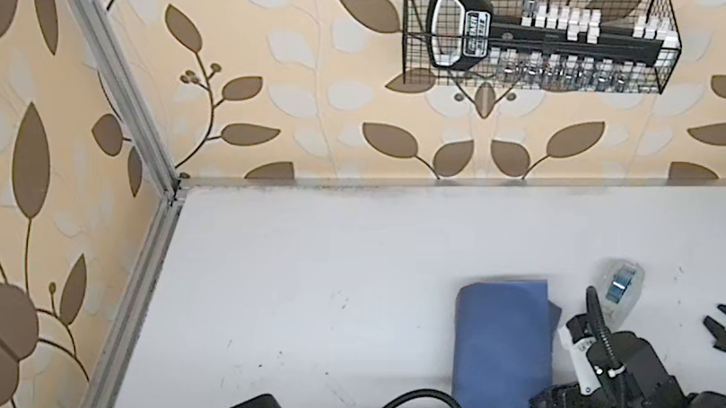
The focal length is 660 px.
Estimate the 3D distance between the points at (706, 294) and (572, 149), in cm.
34.6
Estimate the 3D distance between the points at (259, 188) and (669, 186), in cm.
77.2
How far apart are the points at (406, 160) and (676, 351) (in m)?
0.576
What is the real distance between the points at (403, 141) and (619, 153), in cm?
39.6
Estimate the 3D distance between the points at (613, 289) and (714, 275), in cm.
20.0
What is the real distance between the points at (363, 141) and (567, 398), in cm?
63.3
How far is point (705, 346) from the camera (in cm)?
101.0
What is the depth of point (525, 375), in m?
0.905
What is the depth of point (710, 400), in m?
0.654
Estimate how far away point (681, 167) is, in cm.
123.5
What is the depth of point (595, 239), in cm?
114.1
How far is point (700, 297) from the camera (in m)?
1.068
